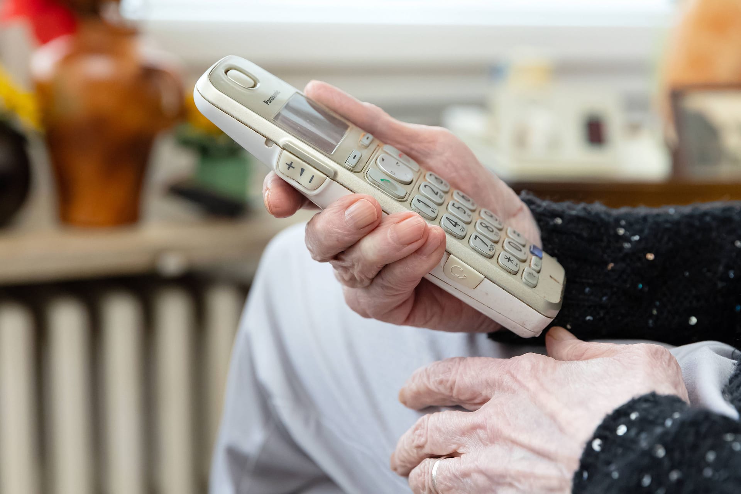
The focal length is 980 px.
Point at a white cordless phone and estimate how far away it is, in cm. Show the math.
Location: (395, 186)
Edges: (205, 74), (558, 308)
Size in the image = sqrt((558 - 205)^2 + (308 - 74)^2) = 424 px
True size: about 16.6 cm
Distance from the camera = focal length * true size / size in the image = 980 * 16.6 / 424 = 38.4 cm
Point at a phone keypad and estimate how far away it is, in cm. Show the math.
Location: (455, 215)
Edges: (359, 147), (538, 276)
Size in the image = sqrt((538 - 359)^2 + (276 - 147)^2) = 221 px
True size: about 8.9 cm
Distance from the camera = focal length * true size / size in the image = 980 * 8.9 / 221 = 39.5 cm
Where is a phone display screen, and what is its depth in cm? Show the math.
Location: (311, 123)
Edges: (282, 107), (342, 139)
Size in the image = sqrt((342 - 282)^2 + (139 - 107)^2) = 68 px
True size: about 2.7 cm
Distance from the camera = focal length * true size / size in the image = 980 * 2.7 / 68 = 38.9 cm
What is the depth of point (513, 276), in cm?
38.8
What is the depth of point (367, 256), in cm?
36.9
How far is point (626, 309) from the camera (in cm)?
41.0
